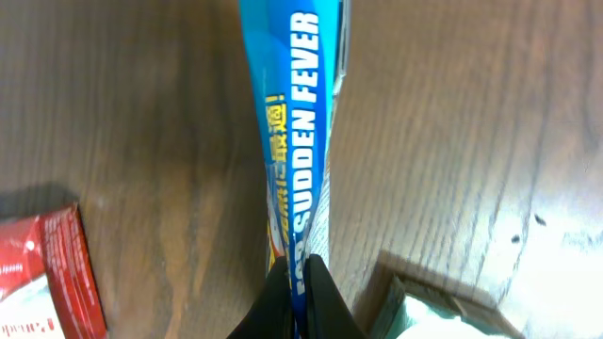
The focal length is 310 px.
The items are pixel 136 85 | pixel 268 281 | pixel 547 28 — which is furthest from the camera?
pixel 136 85

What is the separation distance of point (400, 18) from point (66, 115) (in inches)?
8.06

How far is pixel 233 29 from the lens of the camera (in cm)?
16.9

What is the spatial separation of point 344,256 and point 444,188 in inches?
2.60

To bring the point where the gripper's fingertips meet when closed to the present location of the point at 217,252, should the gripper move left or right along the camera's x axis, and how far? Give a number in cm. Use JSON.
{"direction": "left", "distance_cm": 4.9}

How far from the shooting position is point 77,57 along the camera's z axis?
0.602ft

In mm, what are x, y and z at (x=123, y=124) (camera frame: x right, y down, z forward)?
(-105, -26, 183)

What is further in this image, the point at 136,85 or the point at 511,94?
the point at 136,85

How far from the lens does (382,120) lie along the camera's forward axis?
0.164 m

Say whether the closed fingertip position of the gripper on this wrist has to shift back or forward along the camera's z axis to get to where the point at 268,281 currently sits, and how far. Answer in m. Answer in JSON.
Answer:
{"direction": "back", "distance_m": 0.020}

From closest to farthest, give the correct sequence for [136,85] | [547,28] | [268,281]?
1. [268,281]
2. [547,28]
3. [136,85]

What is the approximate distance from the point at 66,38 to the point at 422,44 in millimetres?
207

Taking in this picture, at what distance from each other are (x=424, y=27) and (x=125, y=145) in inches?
7.17

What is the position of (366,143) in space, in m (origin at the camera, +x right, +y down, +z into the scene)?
(0.037, -0.013, 0.166)

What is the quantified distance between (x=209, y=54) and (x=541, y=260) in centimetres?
21.2

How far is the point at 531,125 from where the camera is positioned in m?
0.156

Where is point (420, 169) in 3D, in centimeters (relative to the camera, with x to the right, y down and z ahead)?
(6.6, 0.1, 16.4)

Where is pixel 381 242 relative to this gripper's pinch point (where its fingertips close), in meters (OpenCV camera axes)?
(0.046, 0.007, 0.075)

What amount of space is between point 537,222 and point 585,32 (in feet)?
0.319

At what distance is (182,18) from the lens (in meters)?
0.172

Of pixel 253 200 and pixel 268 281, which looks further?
pixel 253 200

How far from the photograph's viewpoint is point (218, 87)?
173mm

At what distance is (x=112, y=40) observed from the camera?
180 millimetres

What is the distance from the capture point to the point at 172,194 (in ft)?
0.600

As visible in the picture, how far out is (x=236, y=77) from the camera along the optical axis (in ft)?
0.563

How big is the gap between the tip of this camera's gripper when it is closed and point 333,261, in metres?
0.084
